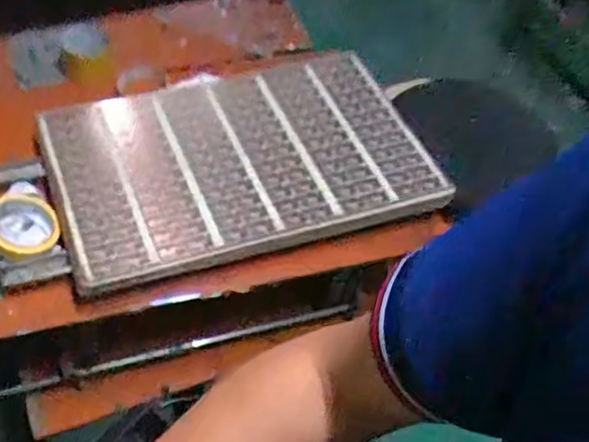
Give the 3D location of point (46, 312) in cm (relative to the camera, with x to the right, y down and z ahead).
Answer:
(-30.2, 11.2, 73.0)

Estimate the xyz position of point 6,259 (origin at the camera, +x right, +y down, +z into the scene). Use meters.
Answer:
(-0.356, 0.047, 0.736)

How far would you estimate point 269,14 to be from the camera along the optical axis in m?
1.225

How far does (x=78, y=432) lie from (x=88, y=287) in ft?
1.106

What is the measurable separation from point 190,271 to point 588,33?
22.89 inches

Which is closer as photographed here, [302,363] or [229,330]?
[302,363]

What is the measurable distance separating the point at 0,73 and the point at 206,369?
1.898ft

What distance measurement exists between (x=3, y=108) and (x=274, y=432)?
32.42 inches

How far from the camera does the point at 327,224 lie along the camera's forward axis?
33.74 inches

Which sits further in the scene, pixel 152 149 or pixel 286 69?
pixel 286 69

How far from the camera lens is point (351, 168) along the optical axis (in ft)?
2.990

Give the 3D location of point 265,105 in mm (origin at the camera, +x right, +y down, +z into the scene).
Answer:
(-45, -170, 941)

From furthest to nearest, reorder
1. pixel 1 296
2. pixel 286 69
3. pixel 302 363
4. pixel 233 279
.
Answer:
1. pixel 286 69
2. pixel 233 279
3. pixel 1 296
4. pixel 302 363

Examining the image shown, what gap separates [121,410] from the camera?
94.2 cm

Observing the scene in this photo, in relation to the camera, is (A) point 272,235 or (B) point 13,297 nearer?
(B) point 13,297

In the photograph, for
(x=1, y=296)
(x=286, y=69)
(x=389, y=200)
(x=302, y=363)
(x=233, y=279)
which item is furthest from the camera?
(x=286, y=69)

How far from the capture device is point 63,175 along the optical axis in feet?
2.588

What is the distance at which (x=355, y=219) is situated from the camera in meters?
0.882

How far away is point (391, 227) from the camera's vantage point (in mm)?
905

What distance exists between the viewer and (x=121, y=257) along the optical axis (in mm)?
734

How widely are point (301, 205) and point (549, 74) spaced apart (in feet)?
1.284

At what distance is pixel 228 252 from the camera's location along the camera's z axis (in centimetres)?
79.7

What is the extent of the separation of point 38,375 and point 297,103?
1.845ft
